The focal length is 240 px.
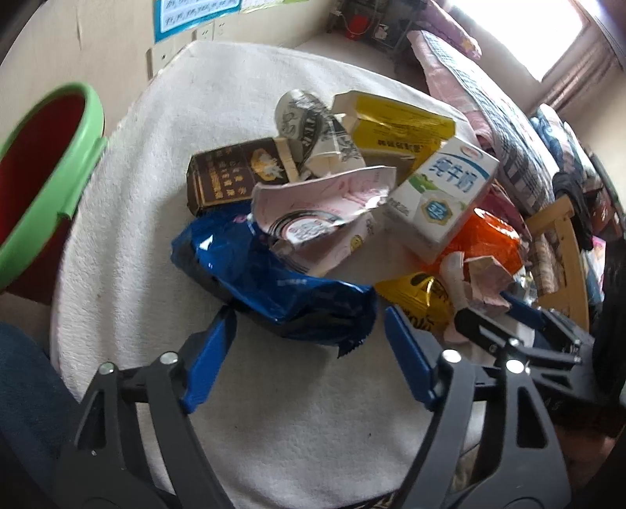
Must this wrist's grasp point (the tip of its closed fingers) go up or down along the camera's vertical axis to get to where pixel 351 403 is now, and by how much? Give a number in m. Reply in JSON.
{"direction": "down", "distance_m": 0.071}

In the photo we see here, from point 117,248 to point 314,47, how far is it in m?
1.83

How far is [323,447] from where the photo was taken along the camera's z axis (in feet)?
0.39

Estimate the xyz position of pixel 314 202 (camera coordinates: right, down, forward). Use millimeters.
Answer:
(2, -23, 130)

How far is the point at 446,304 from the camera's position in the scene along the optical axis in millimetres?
153

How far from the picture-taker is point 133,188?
14.1 cm

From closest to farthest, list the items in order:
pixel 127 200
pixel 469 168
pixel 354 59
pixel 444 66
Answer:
pixel 127 200 < pixel 469 168 < pixel 444 66 < pixel 354 59

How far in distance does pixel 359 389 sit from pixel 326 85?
33.3cm

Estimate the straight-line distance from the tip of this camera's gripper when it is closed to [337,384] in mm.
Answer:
59

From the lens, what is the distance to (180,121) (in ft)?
0.59

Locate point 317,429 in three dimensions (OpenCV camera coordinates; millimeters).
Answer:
(3, 119, 122)

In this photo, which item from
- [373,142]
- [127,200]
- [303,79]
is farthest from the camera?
[303,79]

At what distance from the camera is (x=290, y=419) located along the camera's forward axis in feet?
0.40

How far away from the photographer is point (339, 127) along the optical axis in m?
0.18

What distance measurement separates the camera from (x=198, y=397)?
63 millimetres

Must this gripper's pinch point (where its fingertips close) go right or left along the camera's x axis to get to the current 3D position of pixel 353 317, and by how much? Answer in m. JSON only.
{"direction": "right", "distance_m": 0.019}

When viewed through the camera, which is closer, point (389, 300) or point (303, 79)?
point (389, 300)

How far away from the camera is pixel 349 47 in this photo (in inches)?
57.84

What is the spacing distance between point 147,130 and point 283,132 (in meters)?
0.13

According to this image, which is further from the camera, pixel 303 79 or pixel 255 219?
pixel 303 79

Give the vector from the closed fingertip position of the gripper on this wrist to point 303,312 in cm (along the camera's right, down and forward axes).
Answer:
(-0.3, -0.5, -2.4)

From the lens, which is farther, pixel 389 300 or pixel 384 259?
pixel 384 259

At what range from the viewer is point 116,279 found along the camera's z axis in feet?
0.38

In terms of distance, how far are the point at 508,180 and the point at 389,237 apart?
44.1 centimetres

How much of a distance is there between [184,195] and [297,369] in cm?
14.2

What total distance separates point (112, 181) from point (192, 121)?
0.09 m

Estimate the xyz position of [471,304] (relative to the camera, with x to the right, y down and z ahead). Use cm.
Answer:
(11.6, 4.3, 14.3)
